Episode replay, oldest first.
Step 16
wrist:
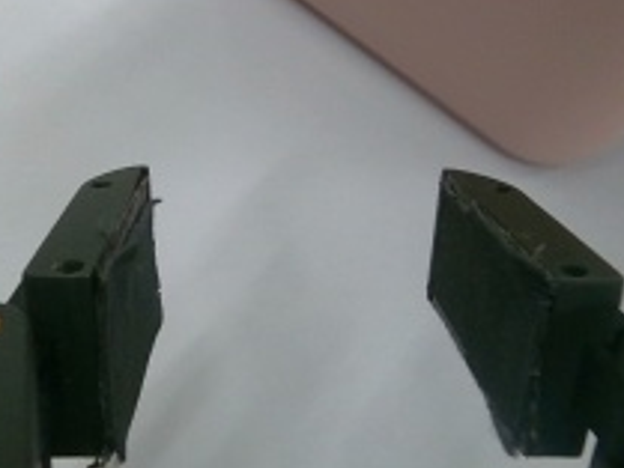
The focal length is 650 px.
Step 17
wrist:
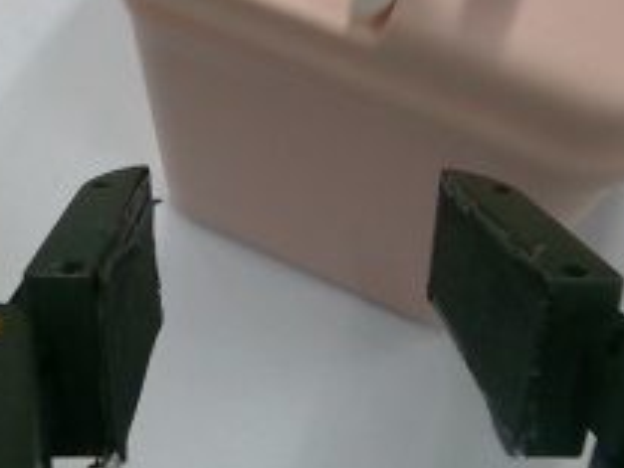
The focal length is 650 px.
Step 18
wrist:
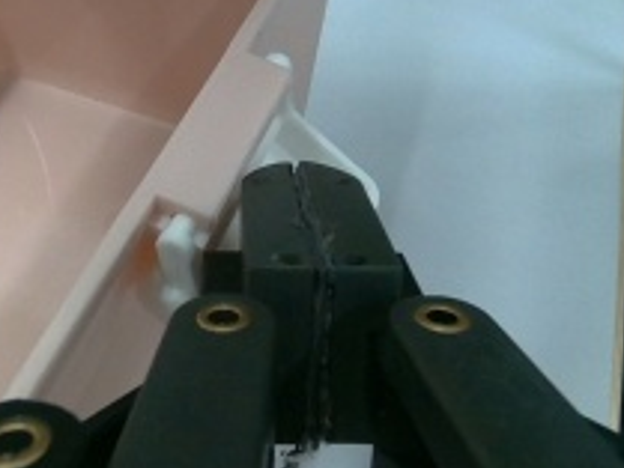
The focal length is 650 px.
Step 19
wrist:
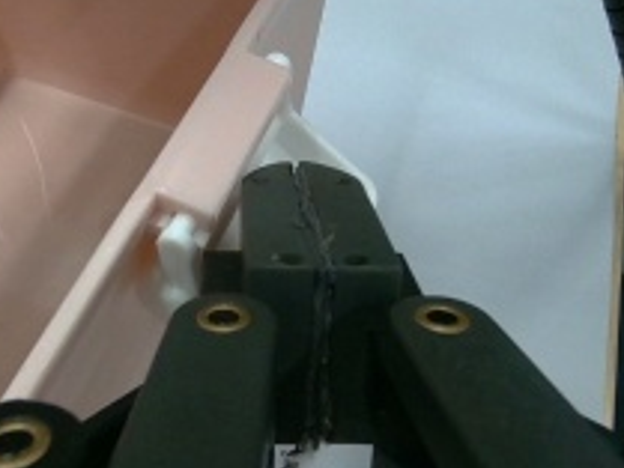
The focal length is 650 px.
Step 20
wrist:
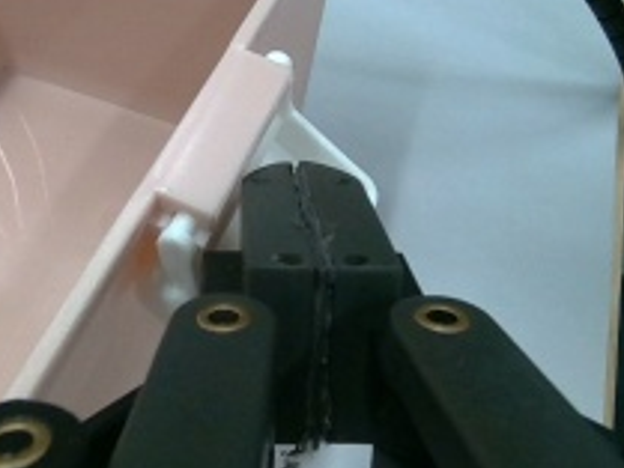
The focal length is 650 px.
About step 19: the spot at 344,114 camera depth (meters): 0.281
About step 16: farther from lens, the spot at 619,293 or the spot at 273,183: spot at 273,183
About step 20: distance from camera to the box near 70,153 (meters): 0.246
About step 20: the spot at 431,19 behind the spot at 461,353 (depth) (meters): 0.255
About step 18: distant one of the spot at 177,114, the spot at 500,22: spot at 500,22
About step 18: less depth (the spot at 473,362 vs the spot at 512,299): spot at 473,362
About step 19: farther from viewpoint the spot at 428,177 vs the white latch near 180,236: spot at 428,177
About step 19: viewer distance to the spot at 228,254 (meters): 0.089
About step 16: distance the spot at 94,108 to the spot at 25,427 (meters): 0.130
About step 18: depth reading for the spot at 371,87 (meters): 0.292
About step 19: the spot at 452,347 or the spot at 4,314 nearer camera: spot at 452,347
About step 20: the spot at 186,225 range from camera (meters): 0.077
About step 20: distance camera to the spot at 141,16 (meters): 0.221
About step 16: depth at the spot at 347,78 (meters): 0.192
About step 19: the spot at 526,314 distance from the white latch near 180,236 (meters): 0.187
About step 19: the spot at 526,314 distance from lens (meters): 0.237
